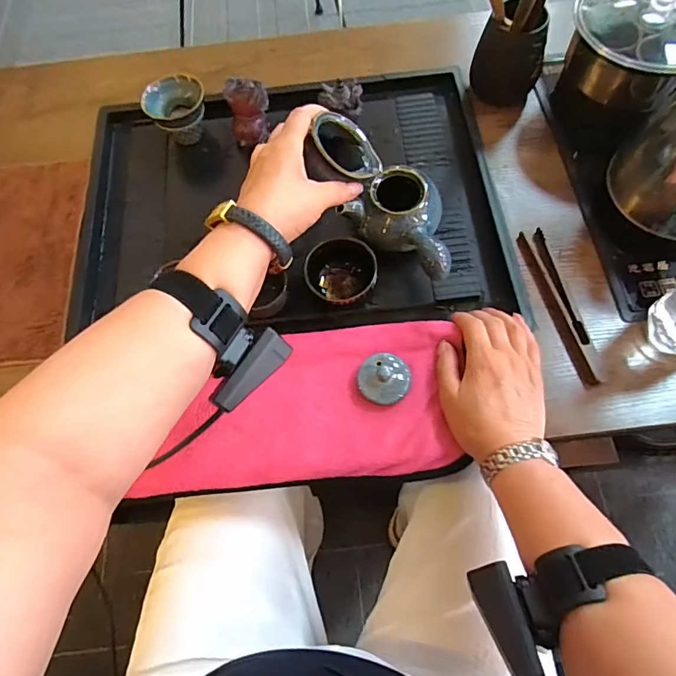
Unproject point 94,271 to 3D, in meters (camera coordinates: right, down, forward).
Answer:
(-0.279, -0.077, 0.524)

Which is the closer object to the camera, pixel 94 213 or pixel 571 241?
pixel 571 241

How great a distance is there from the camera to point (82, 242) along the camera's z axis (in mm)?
530

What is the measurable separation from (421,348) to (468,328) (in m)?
0.05

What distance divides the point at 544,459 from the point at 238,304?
0.895ft

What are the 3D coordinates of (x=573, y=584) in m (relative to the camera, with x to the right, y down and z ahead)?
(0.146, 0.153, 0.284)

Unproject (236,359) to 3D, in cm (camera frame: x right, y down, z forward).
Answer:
(-7.3, 1.5, 32.9)

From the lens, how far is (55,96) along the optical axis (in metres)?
0.64

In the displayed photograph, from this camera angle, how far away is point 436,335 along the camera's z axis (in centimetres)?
45.0

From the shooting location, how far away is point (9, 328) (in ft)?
1.61

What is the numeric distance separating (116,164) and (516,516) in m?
0.60

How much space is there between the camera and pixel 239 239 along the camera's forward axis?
1.054ft

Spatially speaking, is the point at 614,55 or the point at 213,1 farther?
the point at 213,1

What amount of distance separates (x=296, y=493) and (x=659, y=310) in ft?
1.44

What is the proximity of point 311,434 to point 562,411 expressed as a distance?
236 mm

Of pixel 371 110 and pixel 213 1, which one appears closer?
pixel 371 110

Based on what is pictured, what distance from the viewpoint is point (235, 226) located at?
0.33 m

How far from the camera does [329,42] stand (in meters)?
0.63

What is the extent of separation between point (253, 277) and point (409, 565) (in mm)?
340

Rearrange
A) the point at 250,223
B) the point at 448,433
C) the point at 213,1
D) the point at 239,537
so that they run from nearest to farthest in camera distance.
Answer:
the point at 250,223 < the point at 448,433 < the point at 239,537 < the point at 213,1

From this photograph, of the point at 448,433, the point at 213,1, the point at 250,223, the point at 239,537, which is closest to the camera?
the point at 250,223

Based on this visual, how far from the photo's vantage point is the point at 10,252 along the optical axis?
526 mm

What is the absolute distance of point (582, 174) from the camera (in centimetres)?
62.3
